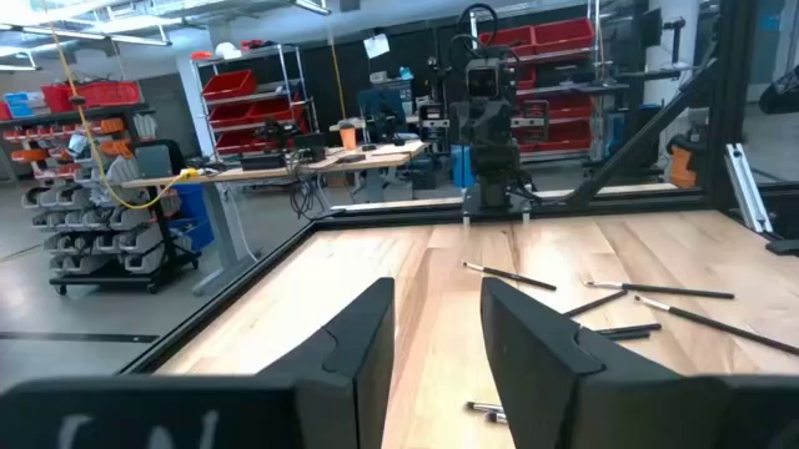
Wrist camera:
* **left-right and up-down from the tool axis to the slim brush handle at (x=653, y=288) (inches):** 10.8 right / 6.6 down
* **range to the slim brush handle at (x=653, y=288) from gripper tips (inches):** 17.6
